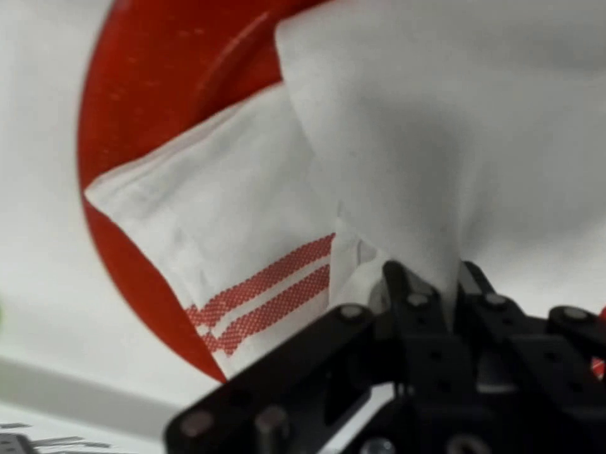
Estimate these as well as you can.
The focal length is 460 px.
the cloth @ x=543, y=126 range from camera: 15.4cm.
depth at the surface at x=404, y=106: 15.1cm.
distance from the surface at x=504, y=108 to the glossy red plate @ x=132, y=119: 12.5cm.
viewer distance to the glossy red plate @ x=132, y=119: 16.2cm.
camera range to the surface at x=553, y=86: 14.8cm.
